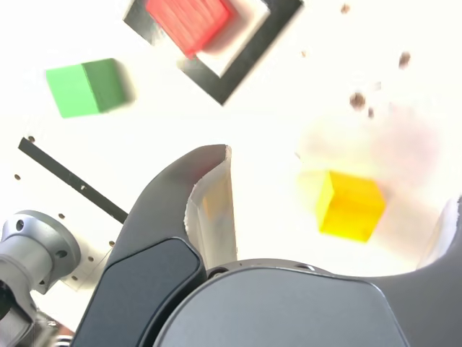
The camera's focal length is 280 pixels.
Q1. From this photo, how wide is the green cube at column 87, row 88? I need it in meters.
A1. 0.037 m

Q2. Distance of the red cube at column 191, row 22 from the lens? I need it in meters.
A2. 0.180 m

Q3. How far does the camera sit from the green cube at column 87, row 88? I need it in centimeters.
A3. 21.6 cm

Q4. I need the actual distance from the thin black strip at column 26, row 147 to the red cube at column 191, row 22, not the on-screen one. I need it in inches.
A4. 9.8 in

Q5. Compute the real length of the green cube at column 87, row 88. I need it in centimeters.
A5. 5.5 cm

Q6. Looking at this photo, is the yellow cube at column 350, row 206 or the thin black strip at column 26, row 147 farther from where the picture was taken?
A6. the thin black strip

